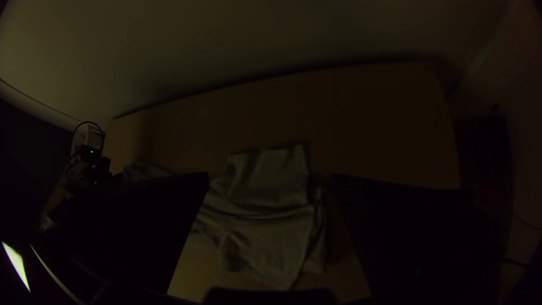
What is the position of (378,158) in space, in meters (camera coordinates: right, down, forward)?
(0.196, 0.054, 0.308)

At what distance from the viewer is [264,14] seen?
0.297m

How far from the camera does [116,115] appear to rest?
2.189 feet

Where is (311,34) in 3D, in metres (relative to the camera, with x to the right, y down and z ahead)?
(0.082, -0.187, 0.344)

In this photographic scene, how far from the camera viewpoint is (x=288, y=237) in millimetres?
319

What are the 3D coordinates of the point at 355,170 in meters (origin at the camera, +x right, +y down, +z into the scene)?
(0.153, 0.075, 0.317)

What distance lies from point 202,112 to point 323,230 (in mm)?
385

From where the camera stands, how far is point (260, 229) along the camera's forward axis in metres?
0.340

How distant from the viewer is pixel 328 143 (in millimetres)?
349

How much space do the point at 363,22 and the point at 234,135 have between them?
0.358 meters

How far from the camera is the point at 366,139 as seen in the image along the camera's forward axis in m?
0.326

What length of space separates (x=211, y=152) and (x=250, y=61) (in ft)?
0.748

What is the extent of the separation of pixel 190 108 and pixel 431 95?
583 millimetres

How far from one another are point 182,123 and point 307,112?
331mm

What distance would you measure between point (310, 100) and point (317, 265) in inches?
12.77

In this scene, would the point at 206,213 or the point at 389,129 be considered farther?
the point at 206,213

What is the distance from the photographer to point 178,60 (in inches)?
15.74

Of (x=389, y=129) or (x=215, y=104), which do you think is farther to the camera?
(x=215, y=104)

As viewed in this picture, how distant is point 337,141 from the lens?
13.55 inches

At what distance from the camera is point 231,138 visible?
42.0cm

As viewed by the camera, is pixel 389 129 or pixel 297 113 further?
pixel 297 113
